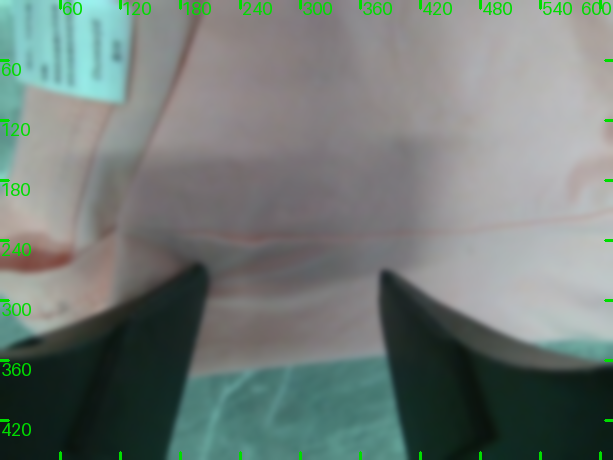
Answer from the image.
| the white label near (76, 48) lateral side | left |
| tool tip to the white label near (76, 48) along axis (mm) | 28 |
